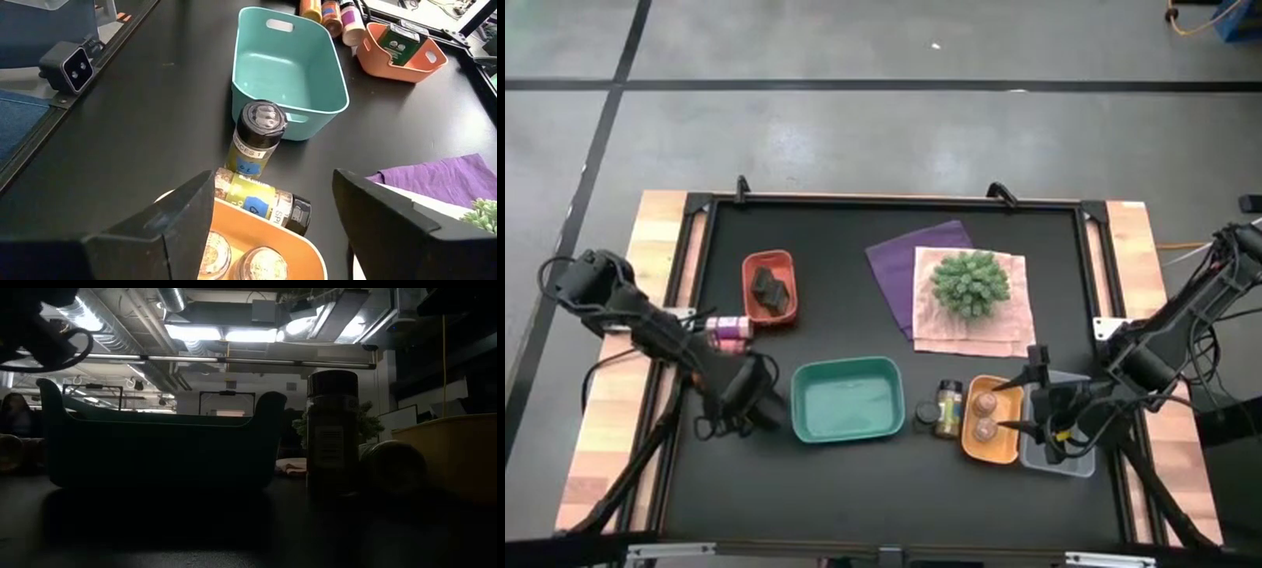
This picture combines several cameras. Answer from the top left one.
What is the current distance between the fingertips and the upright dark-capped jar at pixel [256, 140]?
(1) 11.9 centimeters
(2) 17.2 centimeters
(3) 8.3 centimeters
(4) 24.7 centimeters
(1)
